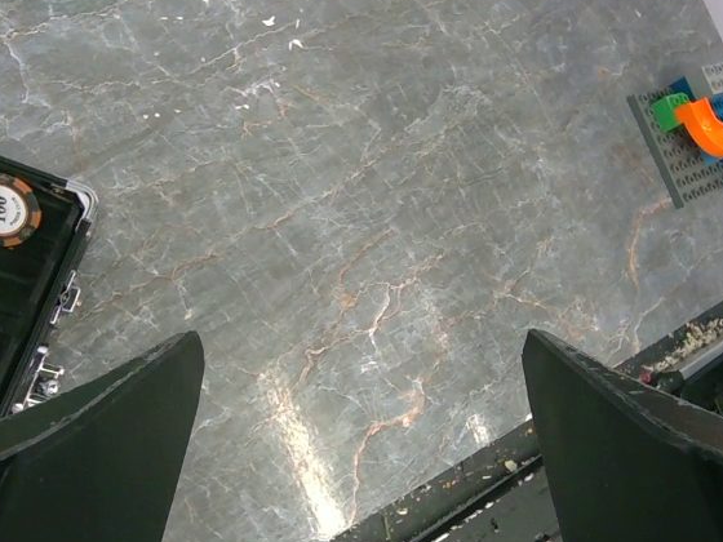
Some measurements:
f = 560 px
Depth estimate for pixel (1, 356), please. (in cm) roughly 27.7 cm
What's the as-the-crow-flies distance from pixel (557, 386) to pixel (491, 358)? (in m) roughly 0.310 m
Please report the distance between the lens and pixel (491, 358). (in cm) roughly 42.5 cm
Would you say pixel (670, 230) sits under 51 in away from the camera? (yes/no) yes
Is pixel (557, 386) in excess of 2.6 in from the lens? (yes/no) yes
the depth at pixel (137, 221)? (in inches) roughly 13.4 in
